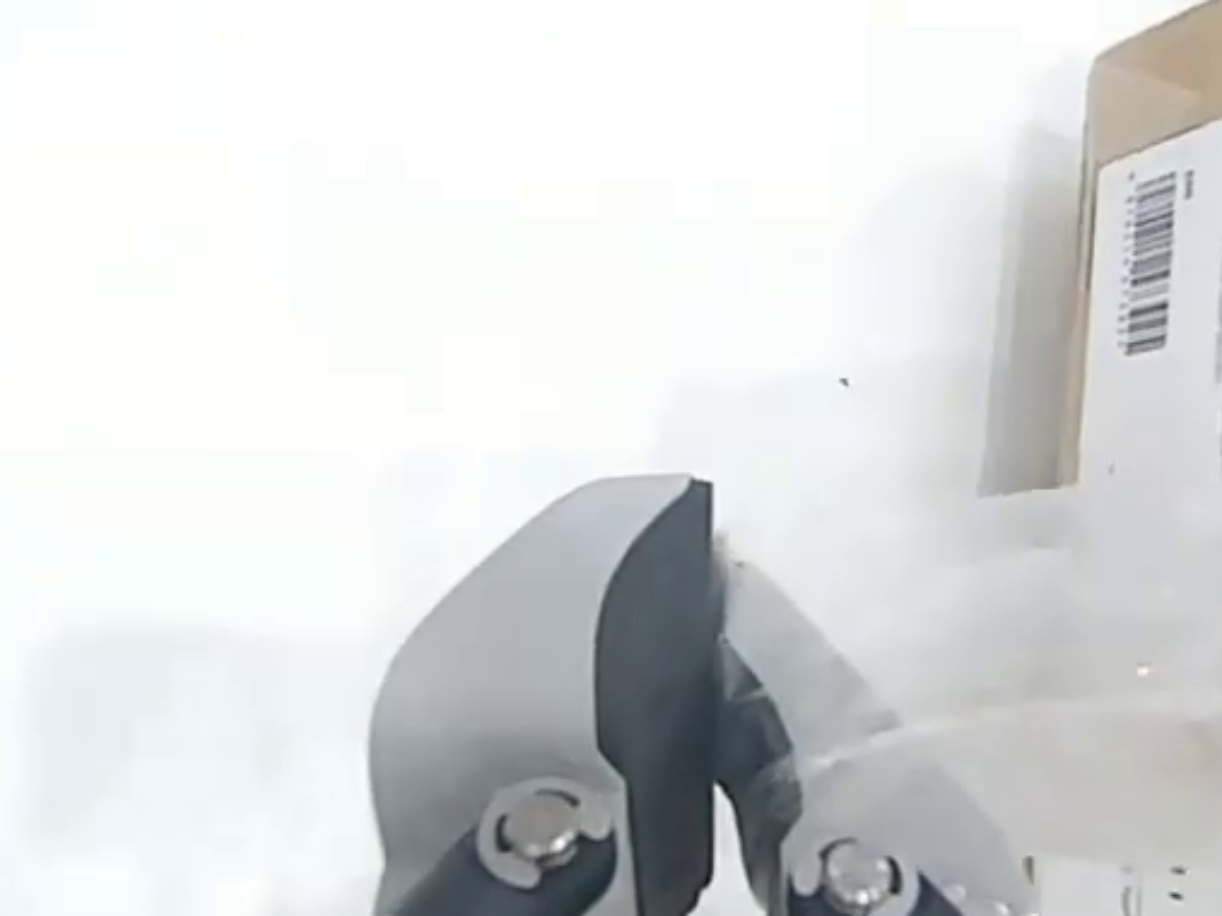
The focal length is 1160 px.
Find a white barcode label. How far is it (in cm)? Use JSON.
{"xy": [1153, 218], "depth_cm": 21.6}
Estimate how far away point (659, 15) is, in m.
0.22
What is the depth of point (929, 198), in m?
0.25
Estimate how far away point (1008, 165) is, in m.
0.26
